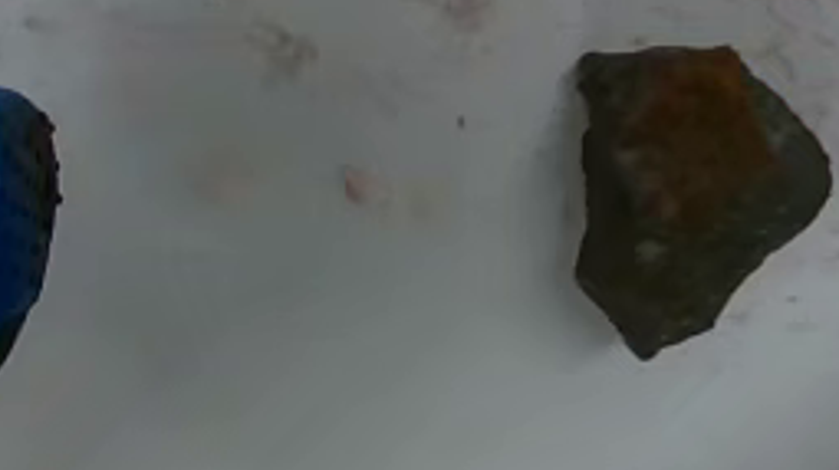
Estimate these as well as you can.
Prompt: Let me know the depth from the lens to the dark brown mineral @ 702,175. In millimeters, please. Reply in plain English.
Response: In this image, the depth of the dark brown mineral @ 702,175 is roughly 113 millimeters.

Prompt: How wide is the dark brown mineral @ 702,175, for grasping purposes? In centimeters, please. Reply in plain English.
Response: To grasp the dark brown mineral @ 702,175, the gripper must open about 2.2 centimeters.

